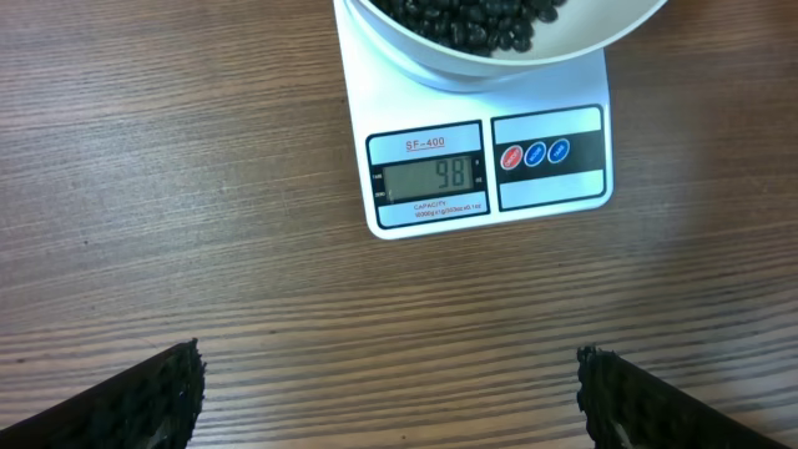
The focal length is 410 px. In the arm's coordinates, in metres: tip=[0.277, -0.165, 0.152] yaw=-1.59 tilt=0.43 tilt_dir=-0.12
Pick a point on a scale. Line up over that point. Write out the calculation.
Scale: pixel (483, 150)
Where the gripper would land: (386, 271)
Error right in the picture ~ 0.056 m
Error up in the picture ~ 0.074 m
Picture right, in the arm's axes = (cos(yaw), sin(yaw)) = (cos(-1.59), sin(-1.59)) = (-0.019, -1.000)
Picture up, in the arm's axes = (-sin(yaw), cos(yaw)) = (1.000, -0.019)
Move = error right * picture right + error up * picture up = 0.056 * (-0.019, -1.000) + 0.074 * (1.000, -0.019) = (0.073, -0.057) m
Goal = tip + move = (0.277, -0.165) + (0.073, -0.057) = (0.350, -0.222) m
Length of the move = sqrt(0.073**2 + (-0.057)**2) = 0.093 m
Already lined up (within 0.02 m)? 0.093 >= 0.02, so no
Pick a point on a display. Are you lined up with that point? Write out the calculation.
Display: pixel (439, 176)
Where the gripper would land: (386, 271)
Error right in the picture ~ 0.030 m
Error up in the picture ~ 0.059 m
Picture right, in the arm's axes = (cos(yaw), sin(yaw)) = (cos(-1.59), sin(-1.59)) = (-0.019, -1.000)
Picture up, in the arm's axes = (-sin(yaw), cos(yaw)) = (1.000, -0.019)
Move = error right * picture right + error up * picture up = 0.030 * (-0.019, -1.000) + 0.059 * (1.000, -0.019) = (0.058, -0.031) m
Goal = tip + move = (0.277, -0.165) + (0.058, -0.031) = (0.335, -0.196) m
Length of the move = sqrt(0.058**2 + (-0.031)**2) = 0.066 m
Lined up (within 0.02 m)? 0.066 >= 0.02, so no
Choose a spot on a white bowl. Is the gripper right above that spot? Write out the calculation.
White bowl: pixel (596, 20)
Where the gripper would land: (386, 271)
Error right in the picture ~ 0.096 m
Error up in the picture ~ 0.128 m
Picture right, in the arm's axes = (cos(yaw), sin(yaw)) = (cos(-1.59), sin(-1.59)) = (-0.019, -1.000)
Picture up, in the arm's axes = (-sin(yaw), cos(yaw)) = (1.000, -0.019)
Move = error right * picture right + error up * picture up = 0.096 * (-0.019, -1.000) + 0.128 * (1.000, -0.019) = (0.126, -0.098) m
Goal = tip + move = (0.277, -0.165) + (0.126, -0.098) = (0.403, -0.263) m
Length of the move = sqrt(0.126**2 + (-0.098)**2) = 0.160 m
Lined up (within 0.02 m)? 0.160 >= 0.02, so no
